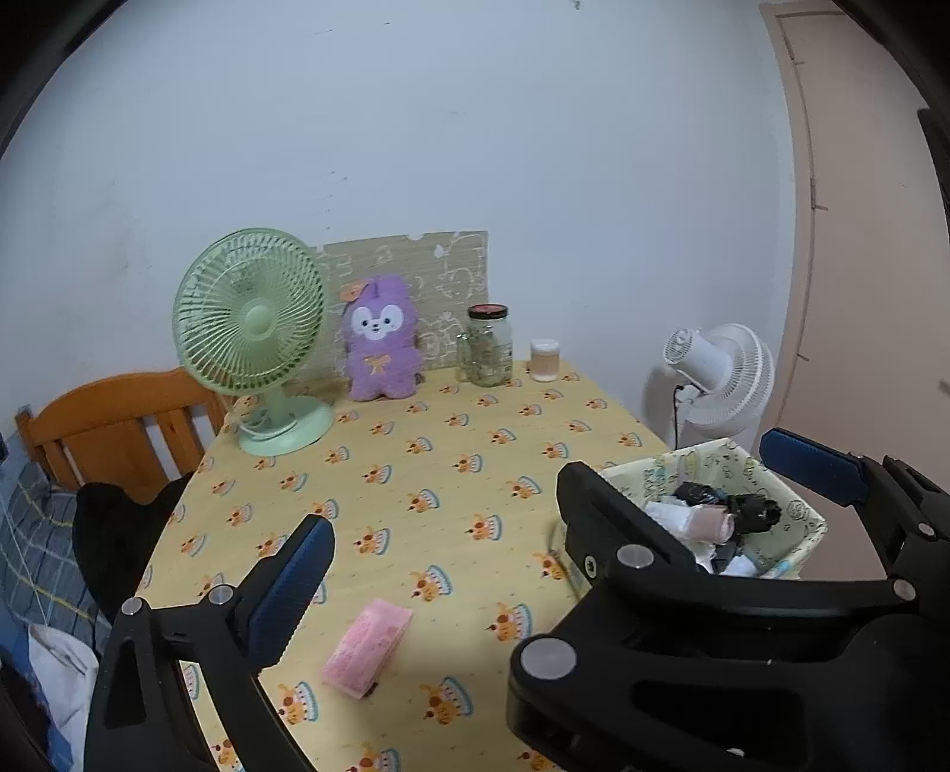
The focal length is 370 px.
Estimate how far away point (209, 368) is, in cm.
35.7
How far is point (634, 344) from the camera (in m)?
0.84
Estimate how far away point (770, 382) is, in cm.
61.8
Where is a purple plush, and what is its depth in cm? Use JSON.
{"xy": [383, 339], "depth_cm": 59.9}
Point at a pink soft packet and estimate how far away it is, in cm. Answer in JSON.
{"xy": [369, 648], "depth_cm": 23.6}
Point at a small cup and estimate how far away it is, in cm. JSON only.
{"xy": [545, 360], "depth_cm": 67.1}
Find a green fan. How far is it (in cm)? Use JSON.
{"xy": [253, 324], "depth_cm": 36.3}
